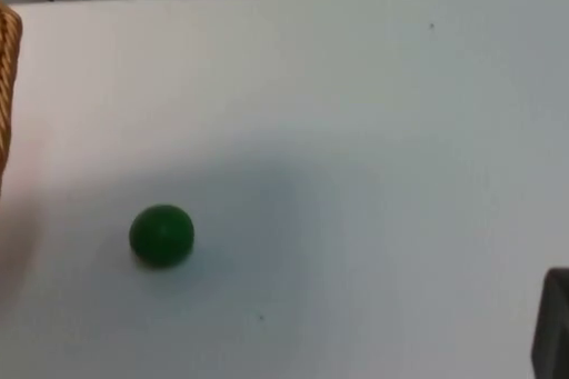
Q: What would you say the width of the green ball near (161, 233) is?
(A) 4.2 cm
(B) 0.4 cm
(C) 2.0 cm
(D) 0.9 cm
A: (A) 4.2 cm
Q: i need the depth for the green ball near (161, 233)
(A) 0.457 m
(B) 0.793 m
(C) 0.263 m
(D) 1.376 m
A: (A) 0.457 m
